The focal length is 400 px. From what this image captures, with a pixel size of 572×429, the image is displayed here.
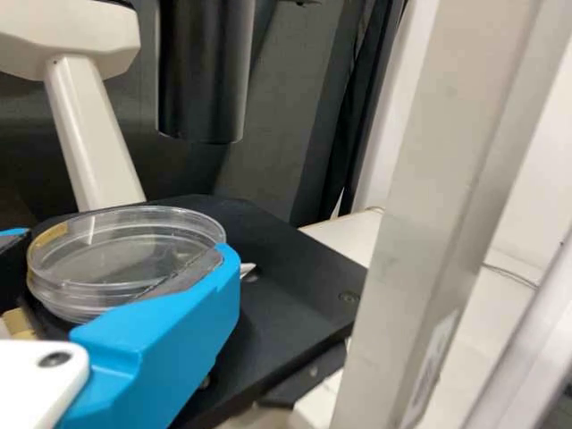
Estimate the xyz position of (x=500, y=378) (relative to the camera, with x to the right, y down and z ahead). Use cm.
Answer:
(8.7, 6.7, 16.4)

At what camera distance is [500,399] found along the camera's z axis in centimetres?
16.1

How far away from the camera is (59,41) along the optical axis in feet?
0.96

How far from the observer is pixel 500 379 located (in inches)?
6.47

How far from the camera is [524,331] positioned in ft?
0.53

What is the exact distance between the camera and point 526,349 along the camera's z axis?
0.16m

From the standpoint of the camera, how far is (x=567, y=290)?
5.91 inches

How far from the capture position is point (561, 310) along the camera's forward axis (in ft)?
0.49

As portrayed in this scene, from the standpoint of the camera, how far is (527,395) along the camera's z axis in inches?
6.09

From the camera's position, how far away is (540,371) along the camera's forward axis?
0.503ft
